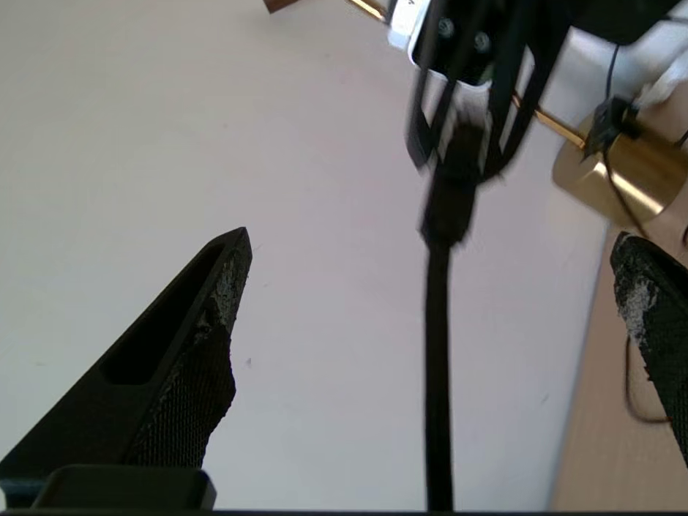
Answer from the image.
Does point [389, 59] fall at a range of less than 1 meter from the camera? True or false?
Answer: true
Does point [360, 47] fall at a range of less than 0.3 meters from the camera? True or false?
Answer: false
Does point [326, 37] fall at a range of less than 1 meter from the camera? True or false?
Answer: true
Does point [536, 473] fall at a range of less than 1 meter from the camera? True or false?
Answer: true
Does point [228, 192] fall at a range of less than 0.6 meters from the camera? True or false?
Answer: true
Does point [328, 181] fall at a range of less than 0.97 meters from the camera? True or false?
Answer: true
